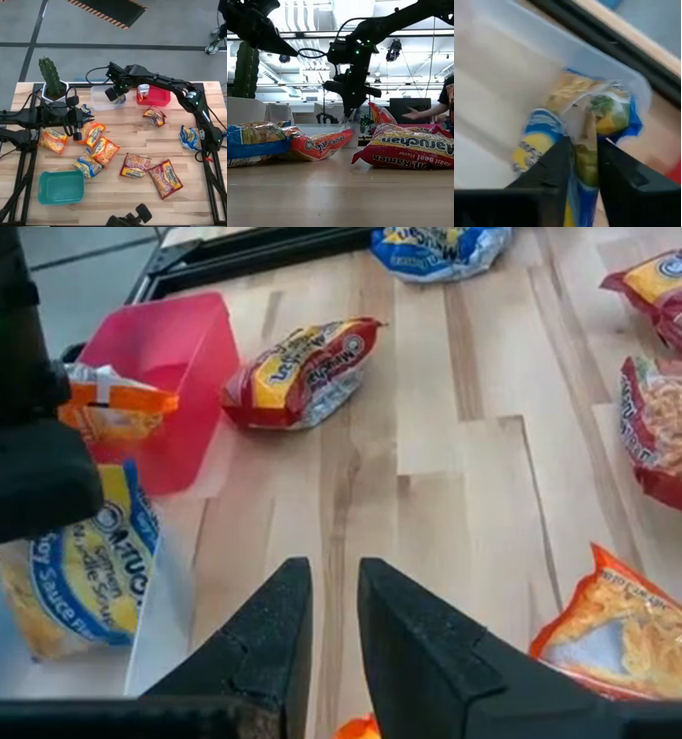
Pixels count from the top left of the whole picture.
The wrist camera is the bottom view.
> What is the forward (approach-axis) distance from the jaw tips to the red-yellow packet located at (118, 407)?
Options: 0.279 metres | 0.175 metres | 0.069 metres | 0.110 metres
0.279 metres
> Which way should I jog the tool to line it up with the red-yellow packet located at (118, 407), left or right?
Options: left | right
left
